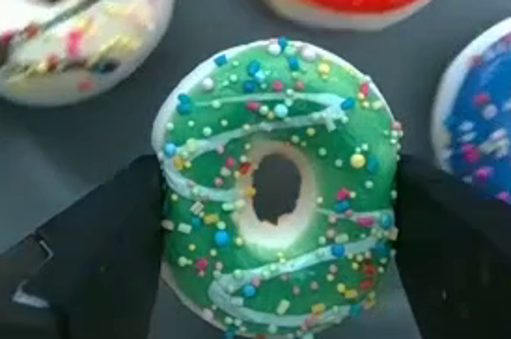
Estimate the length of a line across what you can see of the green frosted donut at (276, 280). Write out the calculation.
Actual size ≈ 4.9 cm
Edges: (277, 40), (277, 338)
Size in pixels = 338 − 40 = 298 px
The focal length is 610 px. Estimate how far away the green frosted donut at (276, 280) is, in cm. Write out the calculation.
Distance from the camera = focal length × actual size / size in pixels = 610 × 4.9 / 298 = 10.0 cm
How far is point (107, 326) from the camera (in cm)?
7.1
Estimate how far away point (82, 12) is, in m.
0.112
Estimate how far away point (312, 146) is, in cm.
9.9
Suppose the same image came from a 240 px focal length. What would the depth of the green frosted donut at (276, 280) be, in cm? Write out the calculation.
Distance from the camera = focal length × actual size / size in pixels = 240 × 4.9 / 298 = 3.9 cm
